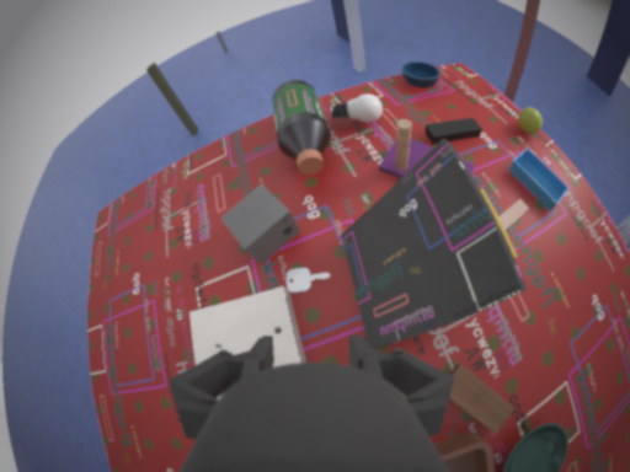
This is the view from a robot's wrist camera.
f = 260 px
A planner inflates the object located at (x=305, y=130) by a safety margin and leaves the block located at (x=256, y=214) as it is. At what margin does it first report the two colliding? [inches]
1.8
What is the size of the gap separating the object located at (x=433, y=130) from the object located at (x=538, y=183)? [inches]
2.6
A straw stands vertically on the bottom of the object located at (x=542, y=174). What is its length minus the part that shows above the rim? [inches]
0.7
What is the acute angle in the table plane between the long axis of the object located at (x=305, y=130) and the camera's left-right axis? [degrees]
80
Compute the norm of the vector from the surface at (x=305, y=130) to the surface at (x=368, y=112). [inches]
4.2
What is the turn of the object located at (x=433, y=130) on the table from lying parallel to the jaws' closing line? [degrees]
9
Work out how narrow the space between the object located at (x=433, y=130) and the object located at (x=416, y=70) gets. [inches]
4.2
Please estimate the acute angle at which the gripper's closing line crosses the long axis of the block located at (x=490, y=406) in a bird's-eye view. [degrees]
46
